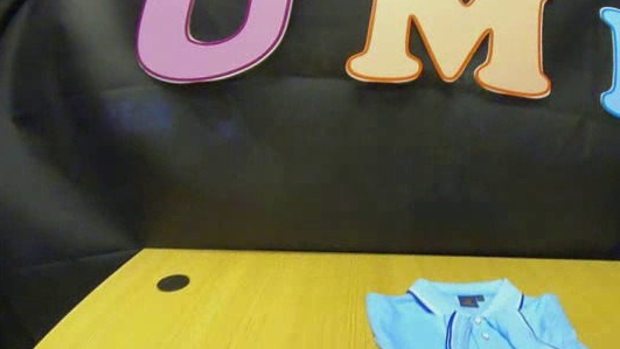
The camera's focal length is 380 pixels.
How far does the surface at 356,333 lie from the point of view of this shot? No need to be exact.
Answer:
~38 cm
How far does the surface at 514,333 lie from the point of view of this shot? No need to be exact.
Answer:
~33 cm
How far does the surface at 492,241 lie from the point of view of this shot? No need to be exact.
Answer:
~58 cm
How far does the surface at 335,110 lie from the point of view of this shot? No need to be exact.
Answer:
~56 cm
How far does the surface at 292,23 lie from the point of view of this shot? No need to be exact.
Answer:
~54 cm
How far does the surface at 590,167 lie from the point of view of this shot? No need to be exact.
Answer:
~53 cm
